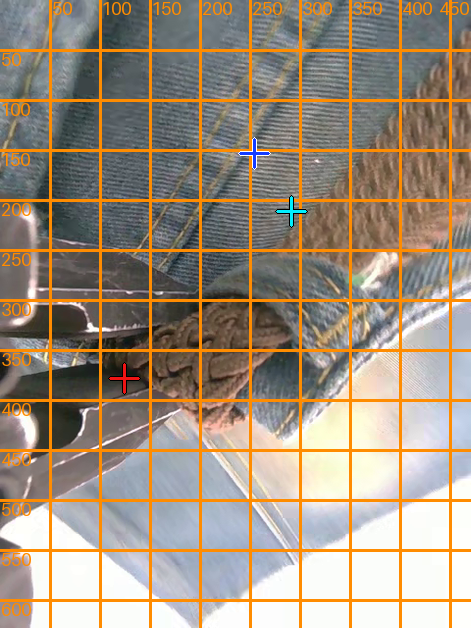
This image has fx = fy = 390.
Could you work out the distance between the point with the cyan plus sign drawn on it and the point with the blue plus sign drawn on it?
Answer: 0.018 metres.
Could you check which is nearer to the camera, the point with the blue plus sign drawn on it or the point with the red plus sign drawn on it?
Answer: The point with the red plus sign drawn on it.
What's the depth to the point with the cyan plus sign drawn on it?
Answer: 0.103 metres.
